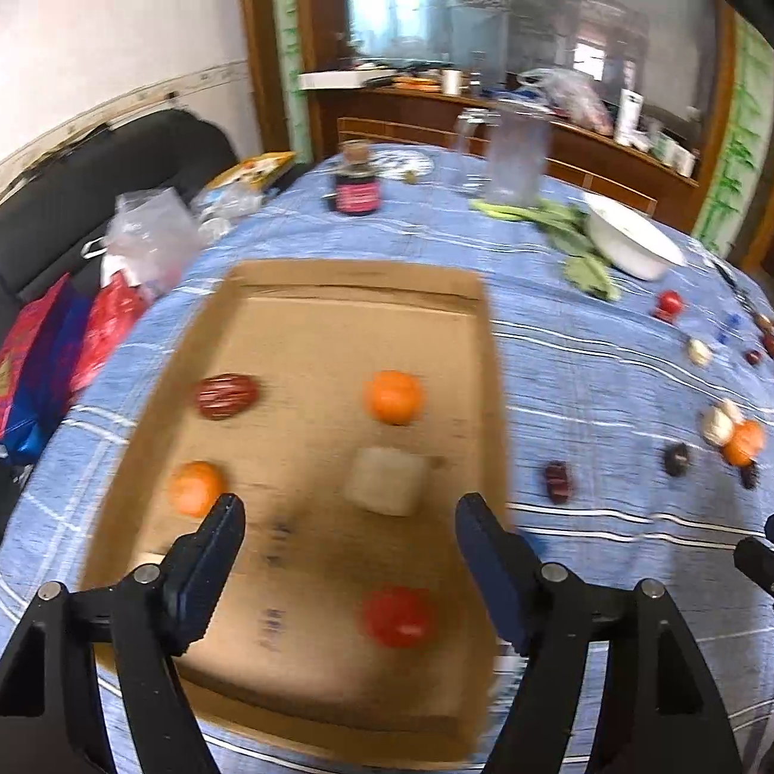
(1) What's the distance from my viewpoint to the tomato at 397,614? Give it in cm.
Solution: 13.9 centimeters, roughly.
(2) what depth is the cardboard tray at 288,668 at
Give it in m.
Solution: Estimated at 0.144 meters.
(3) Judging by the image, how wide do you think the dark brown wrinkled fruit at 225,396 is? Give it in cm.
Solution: The dark brown wrinkled fruit at 225,396: about 2.8 centimeters.
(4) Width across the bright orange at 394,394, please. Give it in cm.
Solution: The bright orange at 394,394: about 3.4 centimeters.
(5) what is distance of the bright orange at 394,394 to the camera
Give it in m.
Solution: 0.210 meters or so.
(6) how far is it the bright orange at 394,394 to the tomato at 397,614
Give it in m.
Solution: Roughly 0.120 meters.
